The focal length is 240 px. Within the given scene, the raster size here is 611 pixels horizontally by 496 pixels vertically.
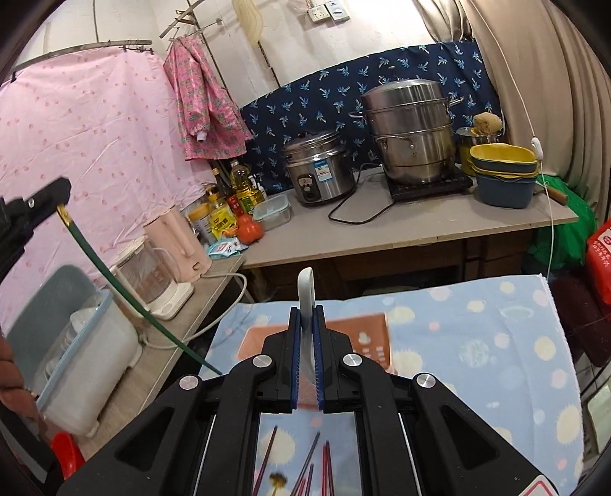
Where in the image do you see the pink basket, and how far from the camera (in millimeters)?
[367,332], 277 millimeters

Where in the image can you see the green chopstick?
[126,294]

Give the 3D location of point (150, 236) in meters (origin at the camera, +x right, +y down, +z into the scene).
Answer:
(-0.475, -0.061, 0.603)

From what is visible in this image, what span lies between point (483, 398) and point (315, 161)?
0.811 meters

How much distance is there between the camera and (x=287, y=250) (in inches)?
27.76

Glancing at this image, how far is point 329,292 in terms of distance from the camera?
2.901 feet

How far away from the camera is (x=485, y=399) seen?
0.696 feet

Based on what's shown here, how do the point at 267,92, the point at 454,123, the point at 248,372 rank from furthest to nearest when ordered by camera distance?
the point at 267,92 → the point at 454,123 → the point at 248,372

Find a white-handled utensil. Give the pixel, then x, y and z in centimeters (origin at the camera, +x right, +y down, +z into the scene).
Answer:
(306, 301), at (0.0, 2.2, 11.6)

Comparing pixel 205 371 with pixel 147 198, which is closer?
pixel 205 371

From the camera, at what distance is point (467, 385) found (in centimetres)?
24.5

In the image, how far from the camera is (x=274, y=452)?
26.7 cm

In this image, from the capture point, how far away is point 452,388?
25.4 centimetres

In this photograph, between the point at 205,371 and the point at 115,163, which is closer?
the point at 205,371

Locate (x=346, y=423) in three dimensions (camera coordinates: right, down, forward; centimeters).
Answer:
(5.7, 24.4, 28.0)

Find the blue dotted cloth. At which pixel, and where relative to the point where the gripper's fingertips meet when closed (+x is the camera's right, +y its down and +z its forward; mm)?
[477, 343], offset (273, 104, 158)

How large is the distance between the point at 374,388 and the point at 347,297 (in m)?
0.879

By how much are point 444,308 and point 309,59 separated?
1.163m

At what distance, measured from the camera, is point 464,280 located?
2.338 feet

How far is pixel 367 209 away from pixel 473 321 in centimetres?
50.6

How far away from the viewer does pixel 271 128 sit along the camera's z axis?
1.019 meters
